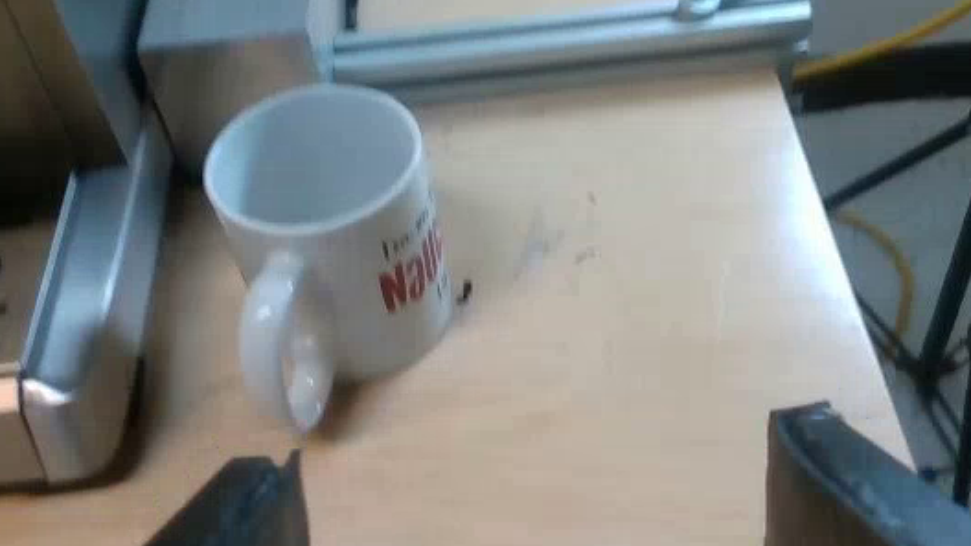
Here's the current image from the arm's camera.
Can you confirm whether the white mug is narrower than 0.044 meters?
No
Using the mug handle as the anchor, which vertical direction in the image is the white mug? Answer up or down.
Up
